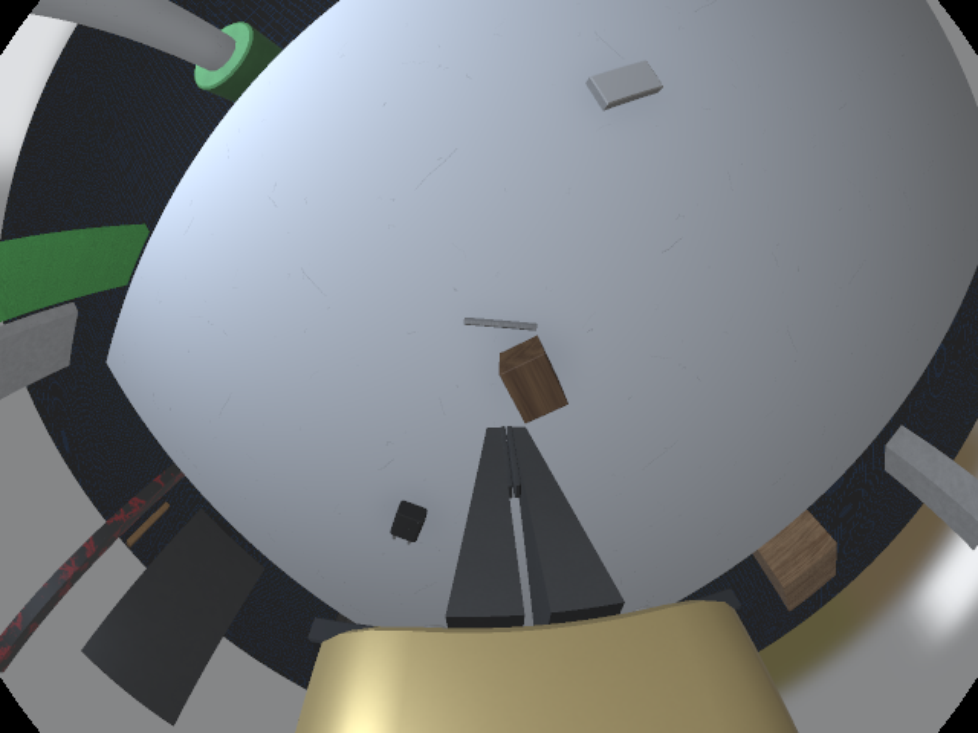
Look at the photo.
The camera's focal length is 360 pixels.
(1) Sighting down the gripper, is the block near column 531, row 379 within 1.8 centimeters of that line?
A) Yes
B) No
Solution: B) No
(2) Sighting down the gripper, is the driver bit within 2 centimeters of that line?
A) Yes
B) No
Solution: A) Yes
(3) How much lateral travel brings the tool tip in line with the charger?
A) left 9.1 centimeters
B) right 9.1 centimeters
Solution: A) left 9.1 centimeters
(4) Which way is the block near column 624, row 84 from the gripper, left or right?
A) left
B) right
Solution: B) right
(5) left/right + up/down from the gripper axis to the spot at pixel column 370, row 255
A) left 10.9 centimeters and down 6.6 centimeters
B) left 10.9 centimeters and up 6.6 centimeters
C) right 10.9 centimeters and down 6.6 centimeters
D) right 10.9 centimeters and up 6.6 centimeters
Solution: B) left 10.9 centimeters and up 6.6 centimeters
(6) need to line up on the spot at pixel column 795, row 136, how much each way
A) right 33.3 centimeters and up 23.3 centimeters
B) left 33.3 centimeters and down 23.3 centimeters
C) right 33.3 centimeters and down 23.3 centimeters
D) left 33.3 centimeters and up 23.3 centimeters
Solution: A) right 33.3 centimeters and up 23.3 centimeters
(7) fingertips to the charger, forward component along the gripper's axis only?
A) 10.8 centimeters
B) 16.4 centimeters
Solution: B) 16.4 centimeters
(8) For alignment with the spot at pixel column 295, row 216, what lateral step should the arm take?
A) right 18.7 centimeters
B) left 18.7 centimeters
Solution: B) left 18.7 centimeters
